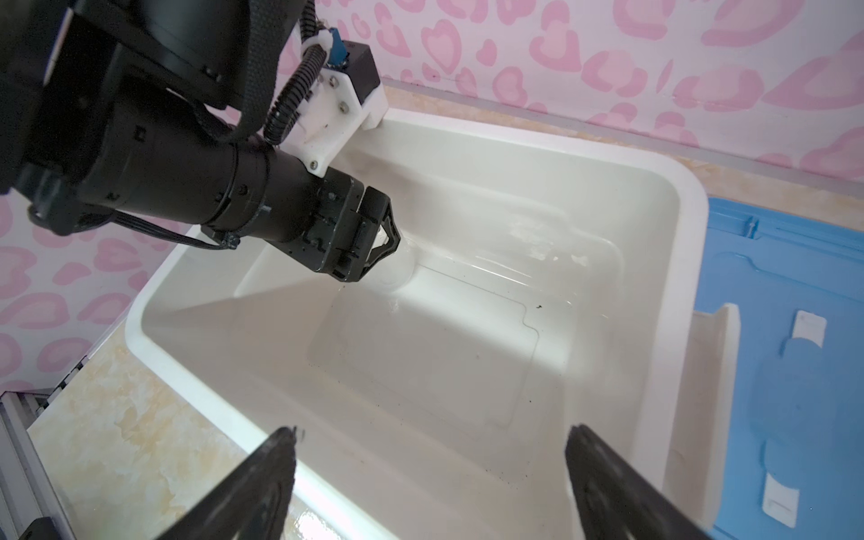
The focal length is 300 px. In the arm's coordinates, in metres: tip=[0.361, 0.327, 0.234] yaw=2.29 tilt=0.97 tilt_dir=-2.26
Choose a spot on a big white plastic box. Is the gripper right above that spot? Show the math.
Big white plastic box: at (433, 381)
Going straight down, the gripper lands at: (480, 441)
Error right in the image: about -0.044 m
Error up in the image: about 0.053 m
Image right, in the arm's axes = (cos(yaw), sin(yaw)) = (cos(2.29), sin(2.29)) = (-0.659, 0.752)
Image up, in the arm's axes = (-sin(yaw), cos(yaw)) = (-0.752, -0.659)
Move = error right * image right + error up * image up = -0.044 * (-0.659, 0.752) + 0.053 * (-0.752, -0.659) = (-0.011, -0.068) m
New position = tip + move = (0.361, 0.327) + (-0.011, -0.068) = (0.350, 0.259) m
Length of the move = sqrt((-0.011)^2 + (-0.068)^2) = 0.069 m
Lined up (within 0.02 m)? 0.069 >= 0.02, so no
